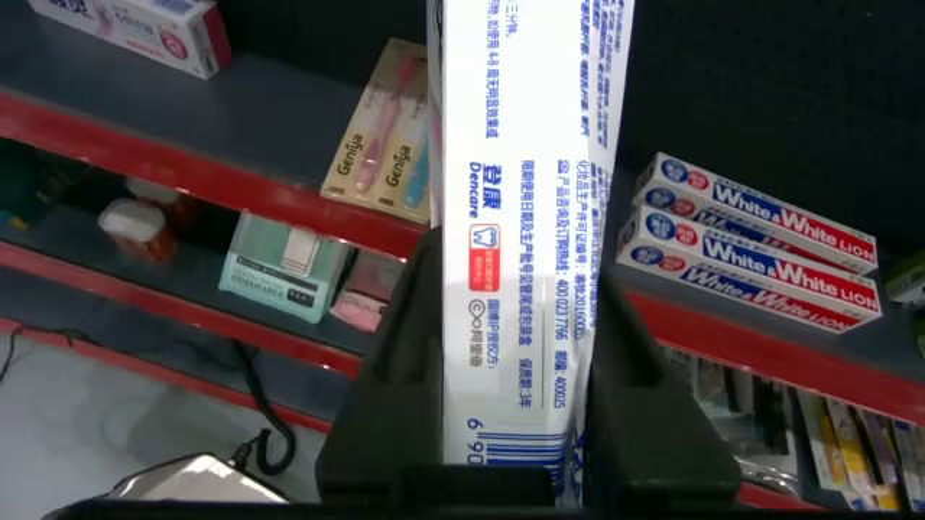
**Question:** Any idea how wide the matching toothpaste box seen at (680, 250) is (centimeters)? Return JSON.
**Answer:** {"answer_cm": 5}

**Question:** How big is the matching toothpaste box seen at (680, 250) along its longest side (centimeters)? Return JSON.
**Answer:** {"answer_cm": 22}

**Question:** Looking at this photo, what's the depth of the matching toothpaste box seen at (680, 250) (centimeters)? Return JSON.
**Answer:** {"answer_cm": 38}

